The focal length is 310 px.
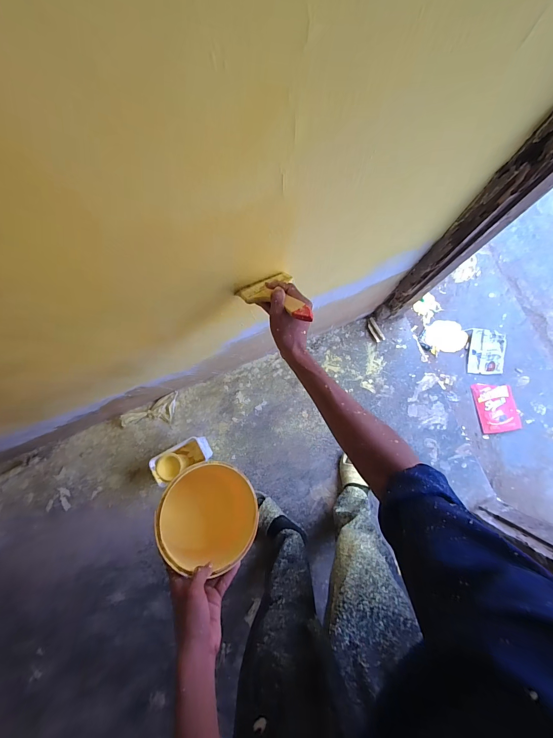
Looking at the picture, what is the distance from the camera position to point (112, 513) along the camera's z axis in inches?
49.32

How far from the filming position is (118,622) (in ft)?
3.992

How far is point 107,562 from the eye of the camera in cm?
125.7

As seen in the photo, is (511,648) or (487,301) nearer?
(511,648)

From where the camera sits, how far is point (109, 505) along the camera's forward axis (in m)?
1.249

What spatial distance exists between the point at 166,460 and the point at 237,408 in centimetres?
32.3

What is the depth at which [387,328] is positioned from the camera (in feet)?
4.105

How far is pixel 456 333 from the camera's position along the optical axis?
128.5cm

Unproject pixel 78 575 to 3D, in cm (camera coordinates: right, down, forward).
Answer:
(-79.3, 82.3, 125.4)

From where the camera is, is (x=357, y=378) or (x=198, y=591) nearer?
(x=198, y=591)

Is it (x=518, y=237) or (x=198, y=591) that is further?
(x=518, y=237)

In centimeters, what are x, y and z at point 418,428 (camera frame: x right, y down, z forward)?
(54.9, 22.5, 120.5)

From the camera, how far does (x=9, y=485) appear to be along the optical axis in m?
1.238

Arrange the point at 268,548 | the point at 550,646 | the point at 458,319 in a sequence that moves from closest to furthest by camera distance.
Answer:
the point at 550,646, the point at 268,548, the point at 458,319

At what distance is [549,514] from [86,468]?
5.902 feet

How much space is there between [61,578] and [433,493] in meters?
1.548

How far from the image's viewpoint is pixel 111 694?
123.2 centimetres

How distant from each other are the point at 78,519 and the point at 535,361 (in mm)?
1958

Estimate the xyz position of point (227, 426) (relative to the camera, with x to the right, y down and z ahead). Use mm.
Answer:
(-199, 226, 1240)

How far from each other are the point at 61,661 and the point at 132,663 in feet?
0.951

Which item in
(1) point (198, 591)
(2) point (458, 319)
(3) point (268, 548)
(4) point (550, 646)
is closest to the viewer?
(4) point (550, 646)

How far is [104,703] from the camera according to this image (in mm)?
1237

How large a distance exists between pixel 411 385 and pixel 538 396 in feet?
1.686
